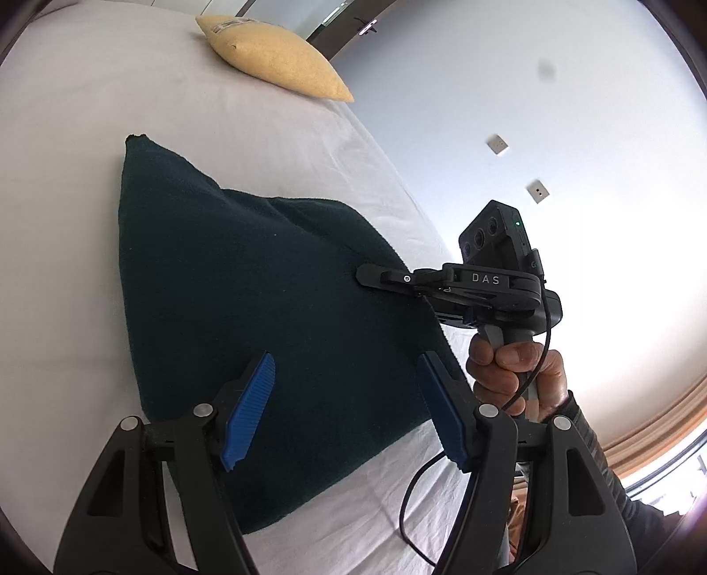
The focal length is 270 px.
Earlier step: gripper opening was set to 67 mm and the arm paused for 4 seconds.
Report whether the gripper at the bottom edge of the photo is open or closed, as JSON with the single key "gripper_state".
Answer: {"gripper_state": "open"}
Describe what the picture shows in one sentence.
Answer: A dark green cloth lies on a white sheet with a yellow pillow behind it, while a hand holds a black gripper device marked DAS at the cloth's edge and another gripper's blue-padded jaws are in the foreground.
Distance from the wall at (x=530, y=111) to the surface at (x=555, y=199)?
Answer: 2.1 ft
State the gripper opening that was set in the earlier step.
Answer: 67 mm
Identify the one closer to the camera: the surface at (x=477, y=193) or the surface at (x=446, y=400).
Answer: the surface at (x=446, y=400)
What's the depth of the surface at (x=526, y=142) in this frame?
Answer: 4.3 ft
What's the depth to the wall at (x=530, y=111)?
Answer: 4.0 ft
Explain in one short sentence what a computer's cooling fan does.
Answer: It moves air through the computer to carry heat away from its parts.
